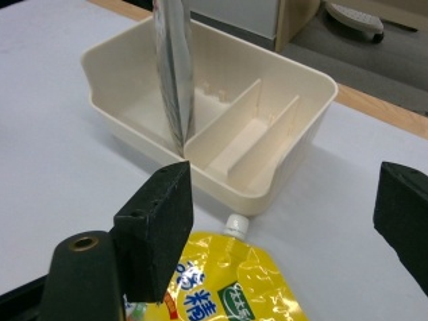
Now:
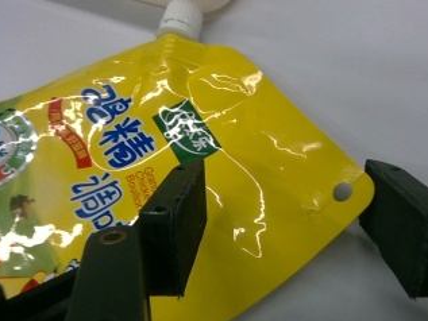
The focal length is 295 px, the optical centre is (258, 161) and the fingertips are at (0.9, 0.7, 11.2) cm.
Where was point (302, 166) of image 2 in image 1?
out of view
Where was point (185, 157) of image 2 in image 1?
out of view
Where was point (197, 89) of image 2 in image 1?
[243, 275]
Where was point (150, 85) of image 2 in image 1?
[217, 268]
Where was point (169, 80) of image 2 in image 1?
[228, 267]
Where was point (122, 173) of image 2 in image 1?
out of view
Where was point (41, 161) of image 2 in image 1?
[150, 312]
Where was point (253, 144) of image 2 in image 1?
[272, 320]
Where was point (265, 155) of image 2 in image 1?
out of view
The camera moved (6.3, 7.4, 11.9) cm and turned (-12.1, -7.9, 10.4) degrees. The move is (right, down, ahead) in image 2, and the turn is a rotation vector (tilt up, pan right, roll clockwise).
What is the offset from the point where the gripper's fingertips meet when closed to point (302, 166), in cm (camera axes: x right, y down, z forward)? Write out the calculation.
In image 1: out of view, so can't triangulate
Depth by eye ≈ 10.9 cm
Right of the camera = (x − centre x) × depth ÷ focal length = (302 − 258) × 10.9 ÷ 295 = 1.6 cm
Down from the camera = (y − centre y) × depth ÷ focal length = (166 − 161) × 10.9 ÷ 295 = 0.2 cm
Offset = (right, down, depth) − fingertips = (1.6, 0.2, 10.9) − (0.9, 0.7, 11.2) = (0.7, -0.5, -0.3) cm
If I closed now, would that point be between the fingertips? yes
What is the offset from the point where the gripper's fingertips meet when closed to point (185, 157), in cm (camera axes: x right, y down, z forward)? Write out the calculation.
In image 1: out of view, so can't triangulate
Depth by eye ≈ 12.7 cm
Right of the camera = (x − centre x) × depth ÷ focal length = (185 − 258) × 12.7 ÷ 295 = -3.1 cm
Down from the camera = (y − centre y) × depth ÷ focal length = (157 − 161) × 12.7 ÷ 295 = -0.2 cm
Offset = (right, down, depth) − fingertips = (-3.1, -0.2, 12.7) − (0.9, 0.7, 11.2) = (-4.0, -0.9, 1.5) cm
If I closed now, would that point be between the fingertips? no
